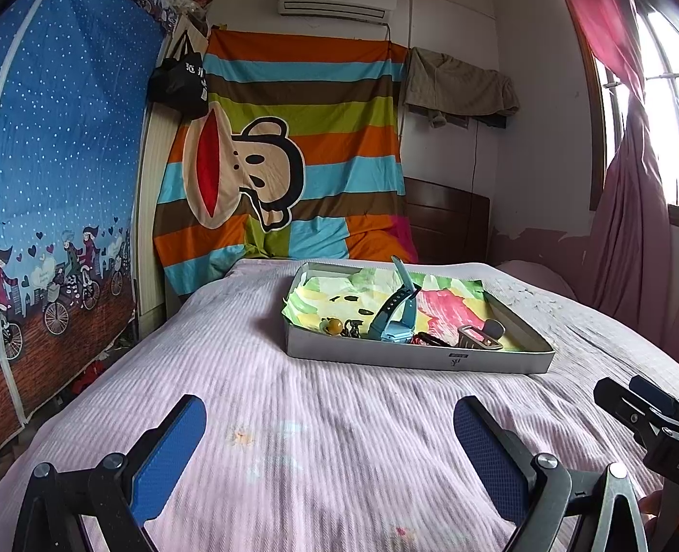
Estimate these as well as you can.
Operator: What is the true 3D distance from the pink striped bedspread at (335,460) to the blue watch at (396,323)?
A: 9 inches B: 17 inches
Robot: A
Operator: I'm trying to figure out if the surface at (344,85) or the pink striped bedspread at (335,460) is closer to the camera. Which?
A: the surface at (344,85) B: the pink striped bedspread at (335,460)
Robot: B
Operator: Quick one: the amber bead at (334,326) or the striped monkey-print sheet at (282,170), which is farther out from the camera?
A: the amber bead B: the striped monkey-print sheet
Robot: B
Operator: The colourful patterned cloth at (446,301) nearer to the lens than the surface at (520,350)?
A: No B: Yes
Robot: A
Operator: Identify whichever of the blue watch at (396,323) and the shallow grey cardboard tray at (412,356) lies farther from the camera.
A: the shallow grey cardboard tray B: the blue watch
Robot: B
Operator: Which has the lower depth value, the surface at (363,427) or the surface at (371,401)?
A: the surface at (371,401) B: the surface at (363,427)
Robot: B
